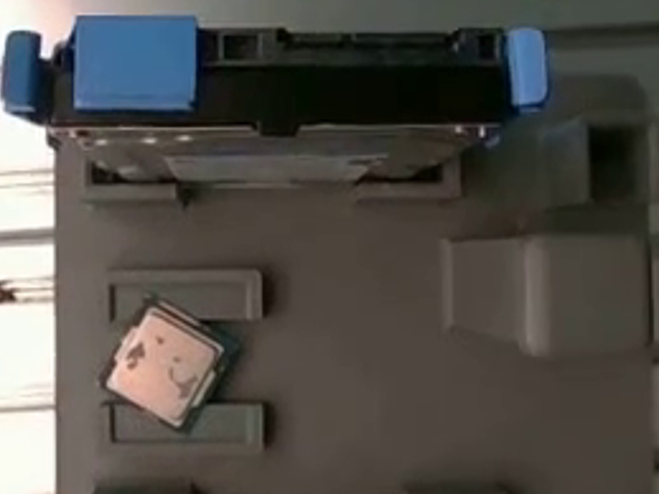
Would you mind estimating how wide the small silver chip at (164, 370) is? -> 3.6 cm
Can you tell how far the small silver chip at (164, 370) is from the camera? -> 35.2 cm
